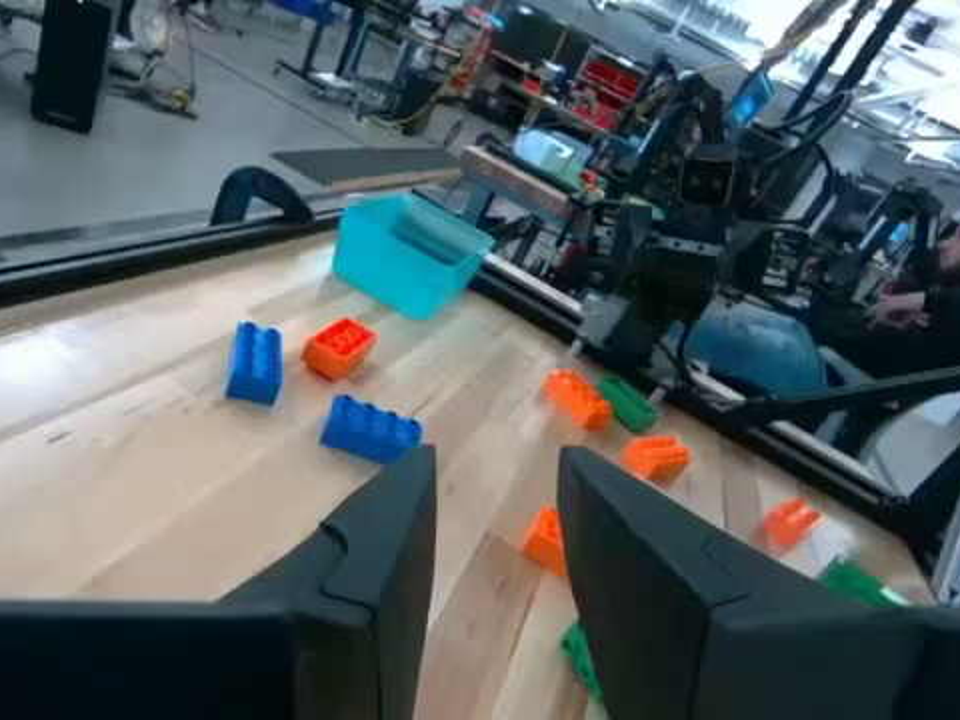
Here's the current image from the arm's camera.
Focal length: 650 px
1. Tell me if the blue brick at pixel (255,381) is wider than 7.7 cm. Reply YES or NO.
NO
2. distance the blue brick at pixel (255,381) and the red-orange block at pixel (335,351)
Use a full sentence.
Taking depth into account, the blue brick at pixel (255,381) and the red-orange block at pixel (335,351) are 7.8 cm apart.
